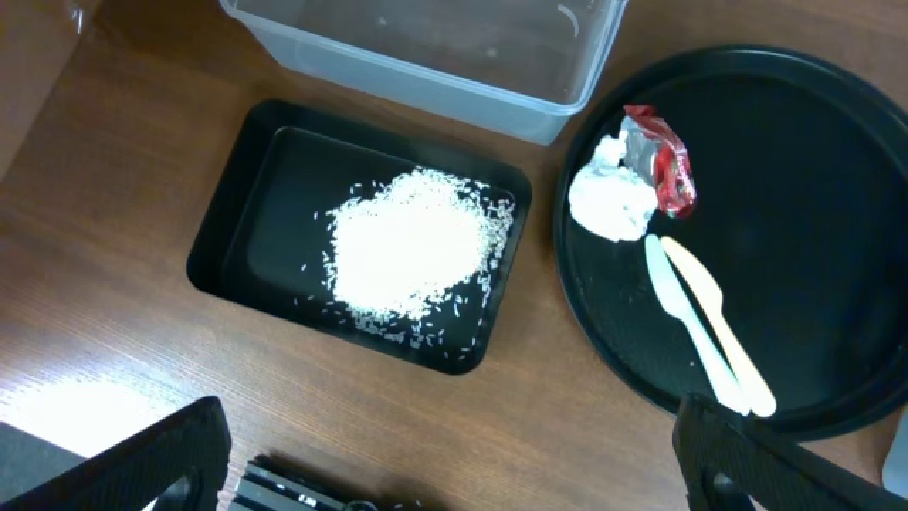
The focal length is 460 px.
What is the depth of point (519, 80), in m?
0.46
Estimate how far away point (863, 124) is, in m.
0.44
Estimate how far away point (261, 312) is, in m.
0.42
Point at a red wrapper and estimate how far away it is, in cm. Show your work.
Pixel: (670, 175)
Endpoints: (624, 110), (693, 206)
Size in the image = sqrt((693 - 624)^2 + (206 - 110)^2) = 118 px
Actual size: about 10.8 cm
Distance from the camera = focal length * actual size / size in the image = 460 * 10.8 / 118 = 42.1 cm
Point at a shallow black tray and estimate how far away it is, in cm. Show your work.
Pixel: (307, 154)
Endpoints: (218, 183), (505, 278)
Size in the image = sqrt((505 - 218)^2 + (278 - 183)^2) = 302 px
Actual size: about 27.2 cm
Distance from the camera = focal length * actual size / size in the image = 460 * 27.2 / 302 = 41.4 cm
